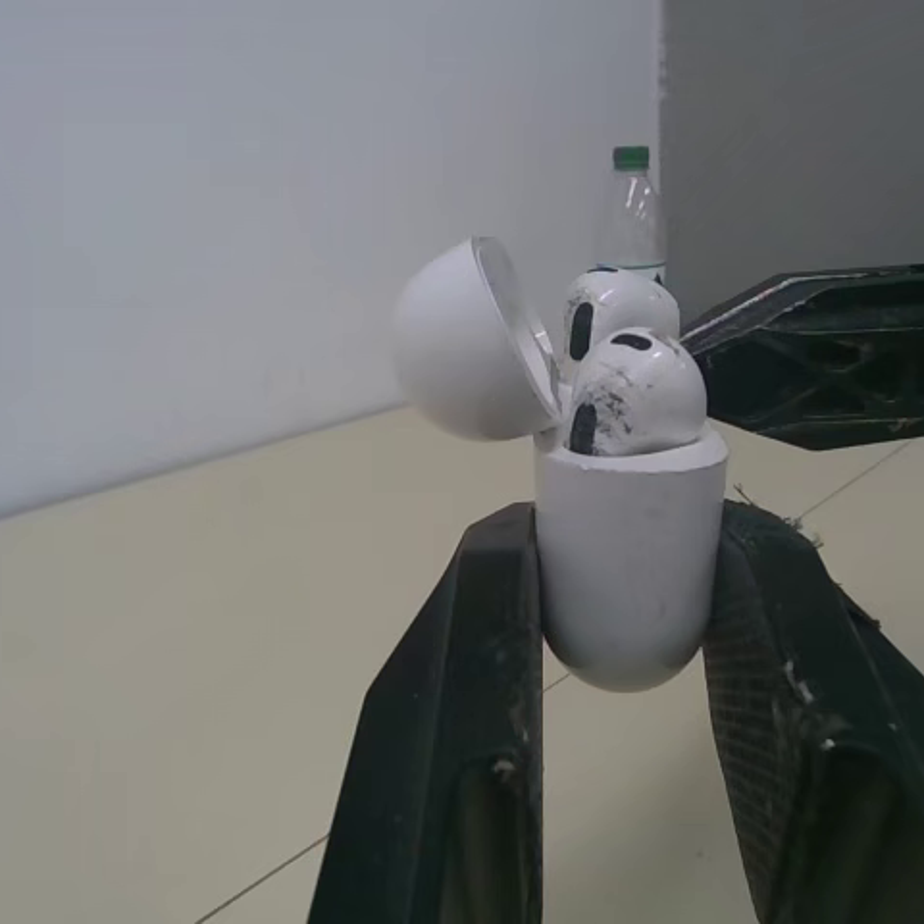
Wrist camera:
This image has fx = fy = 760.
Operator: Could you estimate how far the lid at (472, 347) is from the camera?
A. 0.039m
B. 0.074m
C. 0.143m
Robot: B. 0.074m
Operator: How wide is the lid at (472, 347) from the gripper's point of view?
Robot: 0.016m
